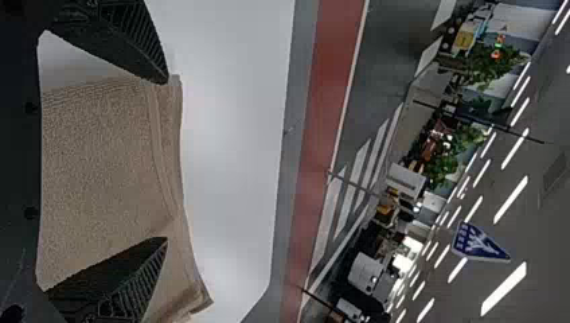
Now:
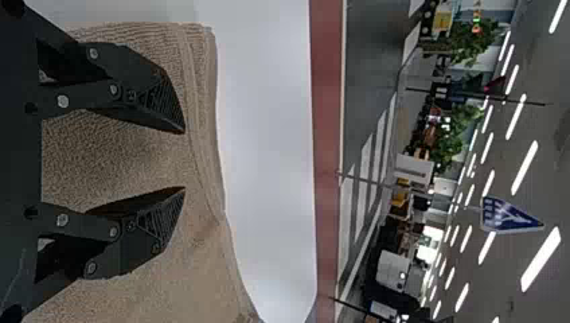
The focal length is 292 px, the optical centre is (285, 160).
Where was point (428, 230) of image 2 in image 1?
[408, 241]
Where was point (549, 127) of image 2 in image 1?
[542, 165]
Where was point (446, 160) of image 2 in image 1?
[439, 178]
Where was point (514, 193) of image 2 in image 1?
[495, 222]
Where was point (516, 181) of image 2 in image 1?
[500, 211]
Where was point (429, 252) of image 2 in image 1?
[405, 262]
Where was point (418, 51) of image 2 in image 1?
[434, 66]
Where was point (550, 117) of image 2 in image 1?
[546, 156]
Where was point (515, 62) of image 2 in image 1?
[527, 95]
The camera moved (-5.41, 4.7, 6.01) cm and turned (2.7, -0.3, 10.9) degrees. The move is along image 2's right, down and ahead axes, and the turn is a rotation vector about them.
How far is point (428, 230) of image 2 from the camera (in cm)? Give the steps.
Same point in image 1: (408, 241)
Lens distortion: small
Without the rotation = (408, 241) rotated by (-2.7, 0.3, -10.9) degrees = (426, 231)
Parallax in x = 426 - 428 = -2 px, too small to triangulate
Depth by eye ≈ 1050.9 cm
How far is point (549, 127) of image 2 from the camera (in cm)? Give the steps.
Same point in image 1: (542, 165)
Lens distortion: small
Without the rotation = (542, 165) rotated by (-2.7, 0.3, -10.9) degrees = (542, 130)
Parallax in x = 542 - 549 = -7 px, too small to triangulate
Depth by eye ≈ 506.0 cm
